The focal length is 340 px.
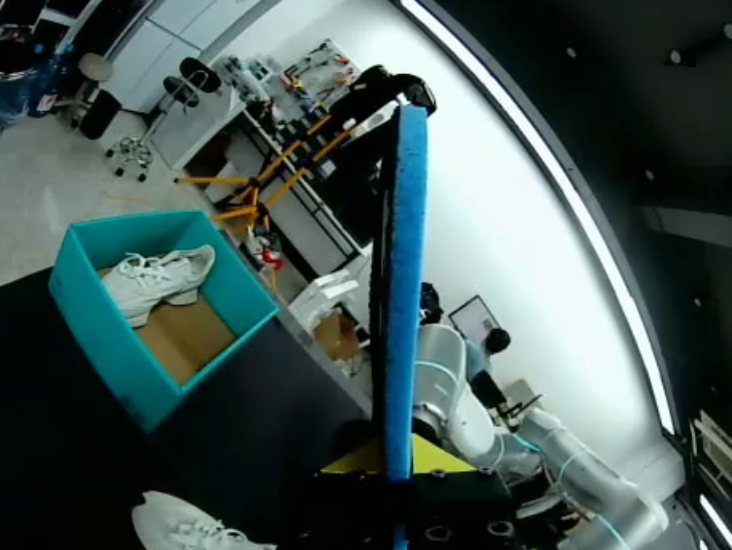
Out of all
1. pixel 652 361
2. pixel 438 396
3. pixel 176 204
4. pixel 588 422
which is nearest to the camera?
pixel 438 396

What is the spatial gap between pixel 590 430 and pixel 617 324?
1.42m

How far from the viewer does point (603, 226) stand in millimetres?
2432

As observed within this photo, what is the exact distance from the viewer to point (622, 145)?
2.21 meters

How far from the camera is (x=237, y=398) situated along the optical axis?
2.028 feet

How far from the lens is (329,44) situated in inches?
112.40

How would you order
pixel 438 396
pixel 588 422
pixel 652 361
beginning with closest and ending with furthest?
pixel 438 396 < pixel 652 361 < pixel 588 422

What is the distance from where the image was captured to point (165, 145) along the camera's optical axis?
94.22 inches

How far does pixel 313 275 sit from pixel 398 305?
3271 mm

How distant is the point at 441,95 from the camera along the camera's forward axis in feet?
9.30

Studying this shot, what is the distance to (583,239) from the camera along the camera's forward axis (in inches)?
113.17

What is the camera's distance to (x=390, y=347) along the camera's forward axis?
0.08 metres

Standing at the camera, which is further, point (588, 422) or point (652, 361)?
point (588, 422)

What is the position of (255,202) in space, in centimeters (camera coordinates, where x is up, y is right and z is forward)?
(57.4, -87.4, 253.4)

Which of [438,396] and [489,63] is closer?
[438,396]

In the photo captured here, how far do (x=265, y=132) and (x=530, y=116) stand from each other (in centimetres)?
222.5

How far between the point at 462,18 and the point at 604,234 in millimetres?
2324

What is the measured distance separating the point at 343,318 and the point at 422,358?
2.60 m

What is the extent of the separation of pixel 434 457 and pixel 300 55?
371.4 cm

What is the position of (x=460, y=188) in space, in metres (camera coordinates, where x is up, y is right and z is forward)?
(0.809, 0.850, 2.964)

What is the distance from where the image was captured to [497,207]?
2951 millimetres

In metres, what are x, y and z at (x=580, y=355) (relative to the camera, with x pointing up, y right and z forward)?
(-0.837, 2.316, 3.065)

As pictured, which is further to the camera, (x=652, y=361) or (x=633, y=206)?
(x=652, y=361)
